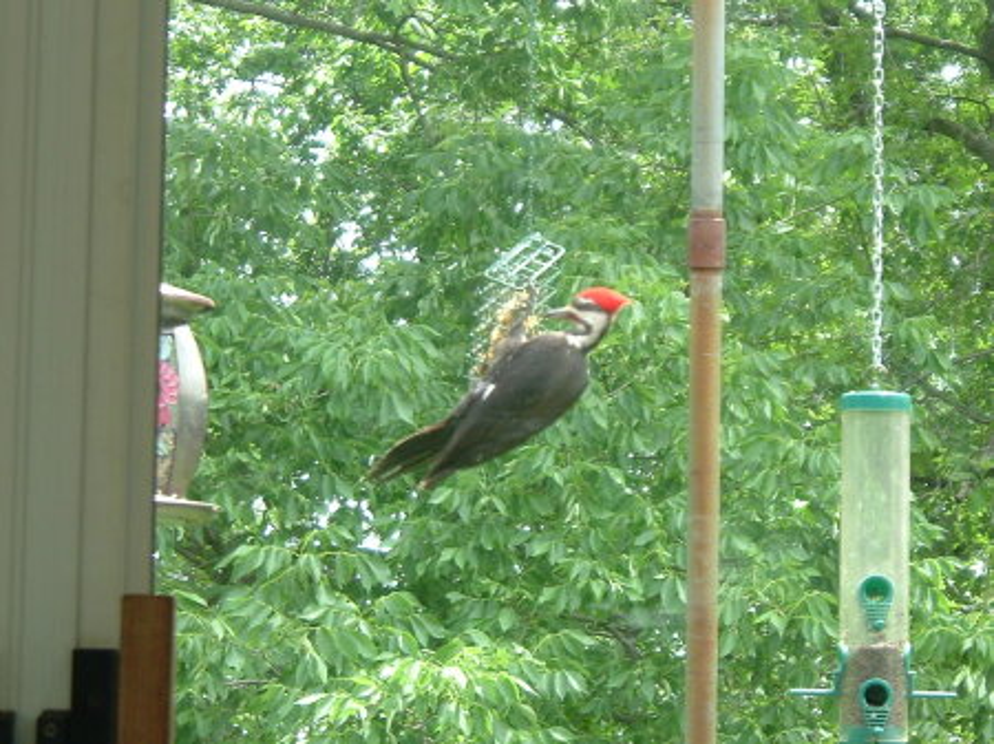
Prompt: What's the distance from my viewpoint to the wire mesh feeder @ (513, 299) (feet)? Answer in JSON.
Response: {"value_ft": 11.4}

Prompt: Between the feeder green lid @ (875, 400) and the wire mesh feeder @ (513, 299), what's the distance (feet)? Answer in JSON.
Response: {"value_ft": 1.4}

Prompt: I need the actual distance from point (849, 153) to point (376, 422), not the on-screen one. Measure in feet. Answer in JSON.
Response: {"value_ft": 2.7}

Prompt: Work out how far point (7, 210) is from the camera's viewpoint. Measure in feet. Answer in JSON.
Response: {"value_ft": 5.7}

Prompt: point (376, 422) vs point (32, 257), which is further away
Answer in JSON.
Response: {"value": "point (376, 422)"}

